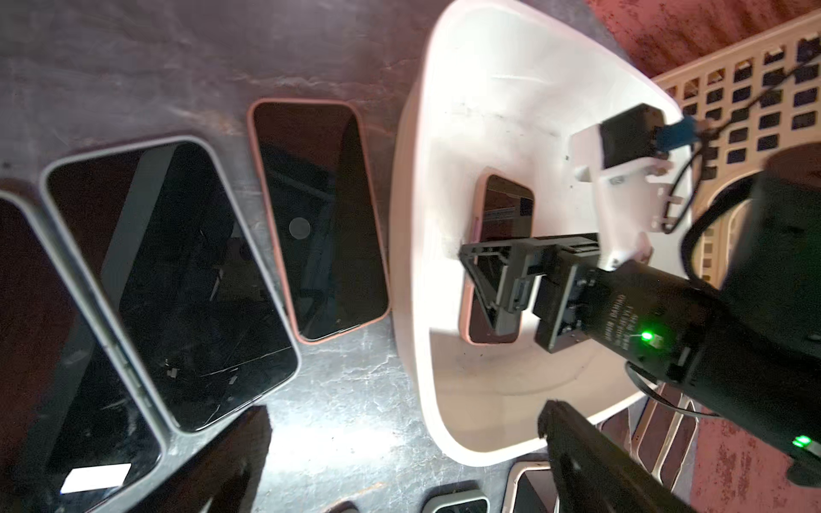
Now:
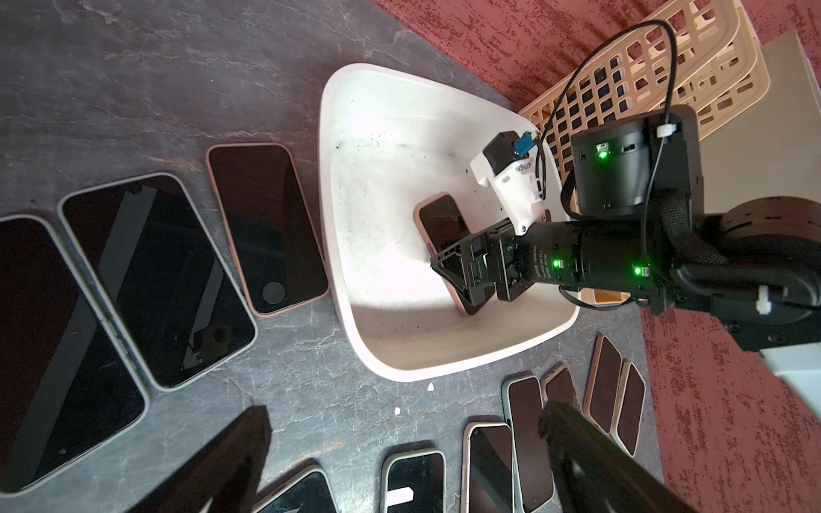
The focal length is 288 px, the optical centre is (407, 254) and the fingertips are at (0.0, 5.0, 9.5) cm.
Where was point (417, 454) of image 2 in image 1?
[461, 500]
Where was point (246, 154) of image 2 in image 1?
[302, 112]
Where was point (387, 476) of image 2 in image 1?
out of view
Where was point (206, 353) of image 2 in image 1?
[237, 386]
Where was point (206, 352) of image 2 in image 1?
[238, 384]
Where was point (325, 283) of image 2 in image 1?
[384, 299]
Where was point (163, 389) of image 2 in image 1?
[185, 433]
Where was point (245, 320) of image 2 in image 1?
[287, 350]
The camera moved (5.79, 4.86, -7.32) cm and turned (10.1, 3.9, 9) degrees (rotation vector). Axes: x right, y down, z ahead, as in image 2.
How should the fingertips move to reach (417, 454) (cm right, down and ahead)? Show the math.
In image 1: (461, 500)
Lens distortion: small
Corrected for the turn = (461, 500) rotated by (-10.1, -3.9, -9) degrees = (498, 586)
Shift in y = 586 - 454 = 132 px
Pixels from centre = 586 - 254 = 332 px
Depth = (focal length * move down - pixels from centre * move ahead) / shift = (288 * 4.86 - 332 * (-7.32)) / 132 = (1399.68 - (-2430.24)) / 132 = 3829.92 / 132 = 29.0 cm
Right of the camera ~ 1.0 cm
Down from the camera ~ 18.9 cm
Offset = (right, down, depth) - fingertips = (1.0, 18.9, 29.0) - (0.0, 5.0, 9.5) = (1.0, 13.9, 19.5) cm
Between the fingers? no
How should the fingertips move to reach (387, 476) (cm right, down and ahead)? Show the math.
In image 1: out of view, so can't triangulate
Estimated depth ~ 27.7 cm
Right of the camera ~ -2.0 cm
Down from the camera ~ 20.1 cm
Offset = (right, down, depth) - fingertips = (-2.0, 20.1, 27.7) - (0.0, 5.0, 9.5) = (-2.0, 15.1, 18.2) cm
Between the fingers? no
